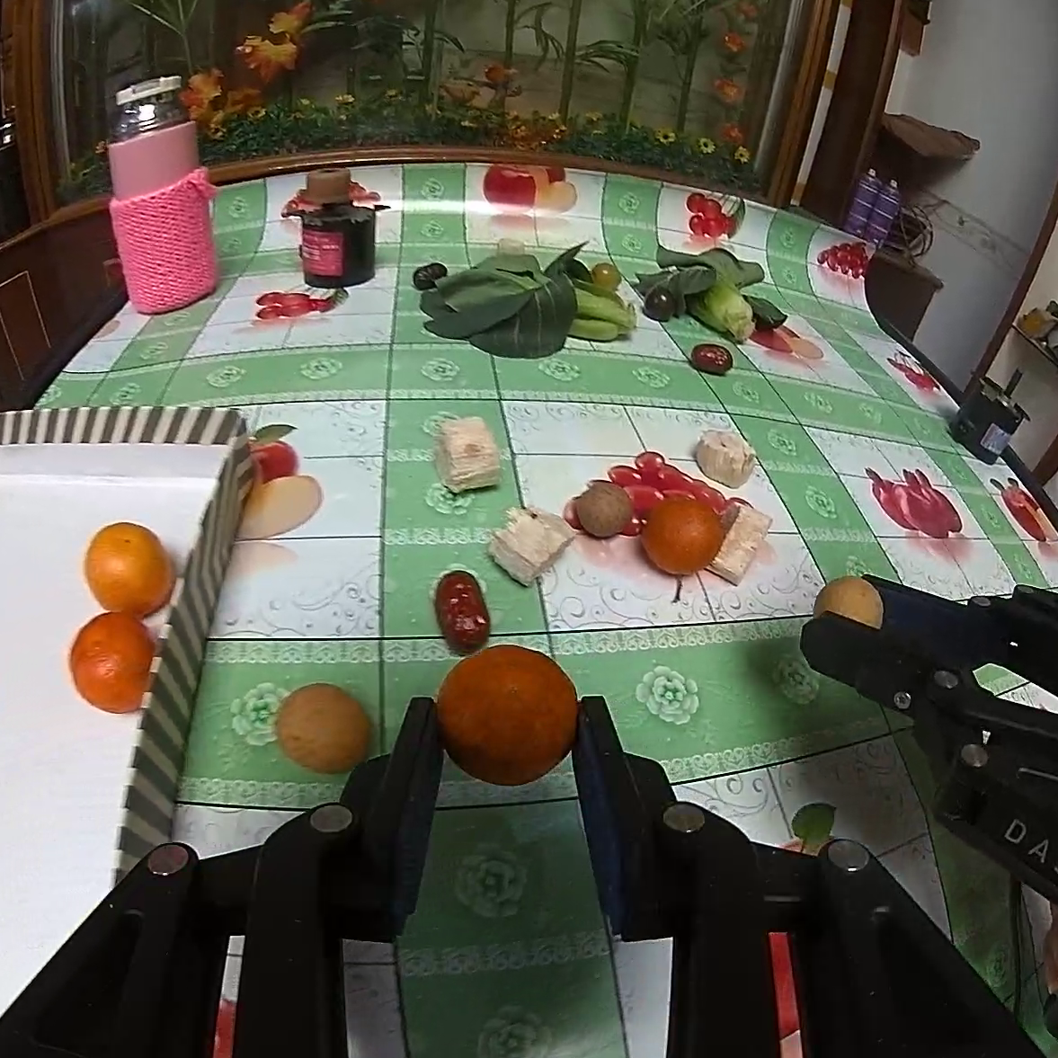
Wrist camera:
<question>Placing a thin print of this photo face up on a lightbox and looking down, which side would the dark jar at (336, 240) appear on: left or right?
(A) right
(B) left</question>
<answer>(B) left</answer>
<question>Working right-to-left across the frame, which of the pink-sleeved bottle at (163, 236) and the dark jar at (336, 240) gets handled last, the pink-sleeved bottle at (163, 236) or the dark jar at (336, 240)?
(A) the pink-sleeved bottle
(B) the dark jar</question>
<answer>(A) the pink-sleeved bottle</answer>
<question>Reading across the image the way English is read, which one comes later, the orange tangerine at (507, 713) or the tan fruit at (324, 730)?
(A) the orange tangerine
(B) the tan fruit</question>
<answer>(A) the orange tangerine</answer>
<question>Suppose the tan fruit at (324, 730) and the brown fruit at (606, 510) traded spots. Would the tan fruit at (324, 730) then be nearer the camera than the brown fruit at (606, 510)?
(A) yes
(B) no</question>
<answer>(B) no</answer>
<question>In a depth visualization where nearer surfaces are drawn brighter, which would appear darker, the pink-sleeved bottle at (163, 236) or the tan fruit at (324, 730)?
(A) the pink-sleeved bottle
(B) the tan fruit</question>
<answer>(A) the pink-sleeved bottle</answer>
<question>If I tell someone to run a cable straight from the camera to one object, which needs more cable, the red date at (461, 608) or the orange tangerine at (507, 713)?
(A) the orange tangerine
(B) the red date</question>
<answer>(B) the red date</answer>
